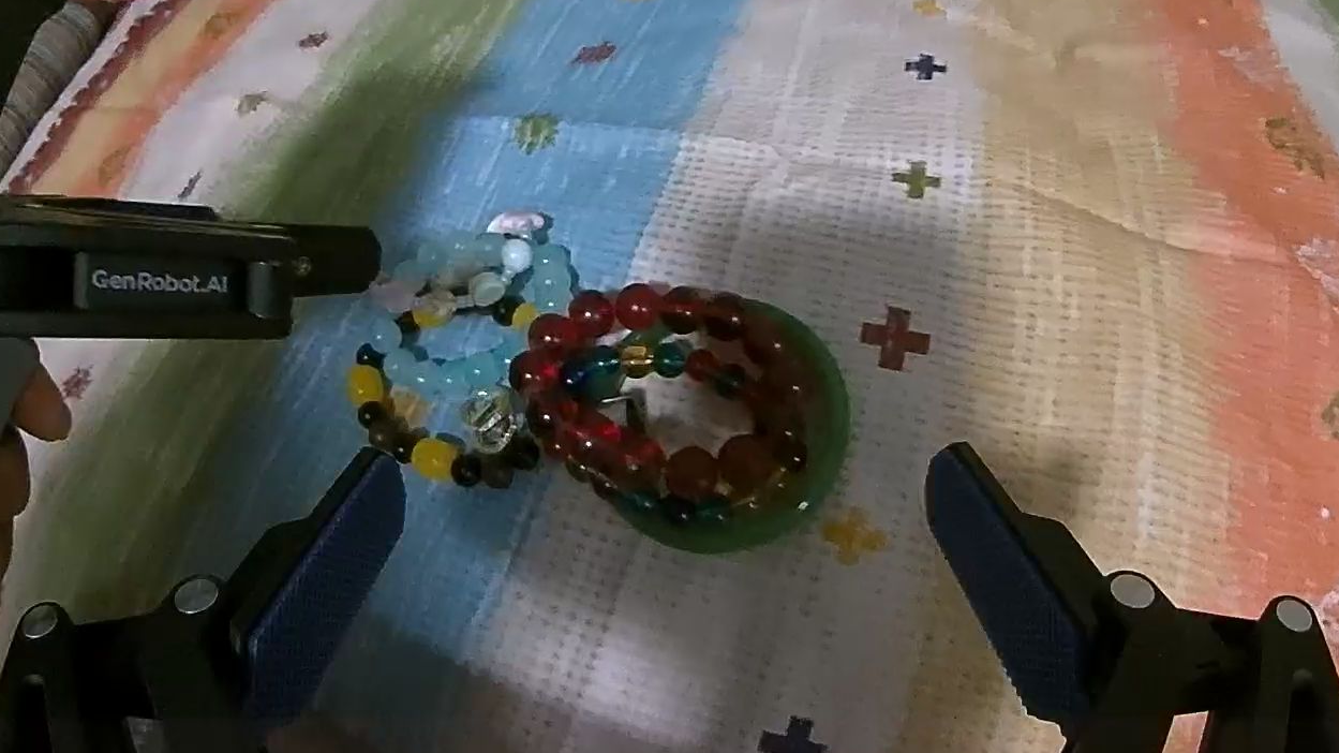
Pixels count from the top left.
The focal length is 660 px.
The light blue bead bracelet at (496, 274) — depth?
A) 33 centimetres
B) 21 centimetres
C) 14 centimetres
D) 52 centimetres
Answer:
B
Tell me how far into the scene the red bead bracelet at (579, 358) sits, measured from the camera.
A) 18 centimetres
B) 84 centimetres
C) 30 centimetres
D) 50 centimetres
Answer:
A
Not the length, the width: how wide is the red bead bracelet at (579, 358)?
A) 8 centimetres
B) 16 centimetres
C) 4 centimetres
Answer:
A
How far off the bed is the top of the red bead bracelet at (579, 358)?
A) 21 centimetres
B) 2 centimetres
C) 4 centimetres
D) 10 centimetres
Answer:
B
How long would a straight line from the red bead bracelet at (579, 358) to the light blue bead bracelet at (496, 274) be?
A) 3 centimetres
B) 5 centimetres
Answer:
B
